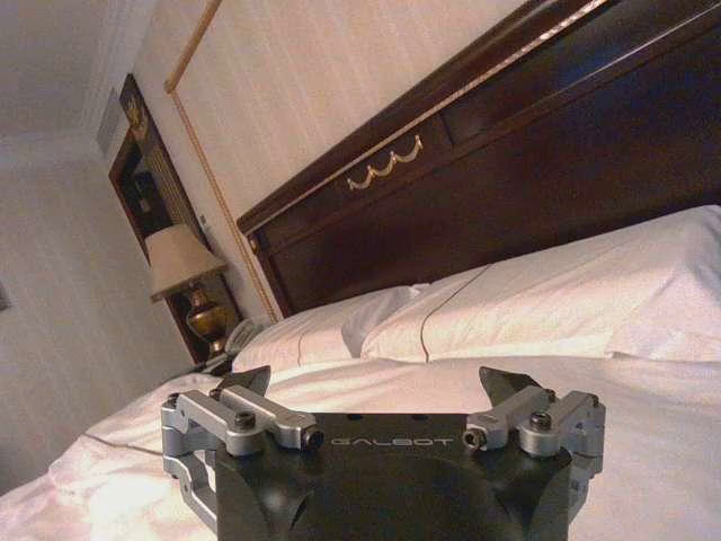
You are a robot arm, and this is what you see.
- How far apart are the surface at (x=527, y=43) and the surface at (x=140, y=105) in real space, point to point? In metres, please. Answer in JSON.
- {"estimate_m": 2.437}
- depth check: the surface at (x=152, y=371) vs the surface at (x=513, y=150), which is farther
Answer in JSON.
- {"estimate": "surface at (x=152, y=371)"}
- Determine whether the surface at (x=140, y=105) is positioned farther from the camera than the surface at (x=518, y=41). Answer in JSON.
- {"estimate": true}
- How far is the surface at (x=602, y=126) from me, looking through this camera? In metres, please. Answer in JSON.
- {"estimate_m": 0.963}
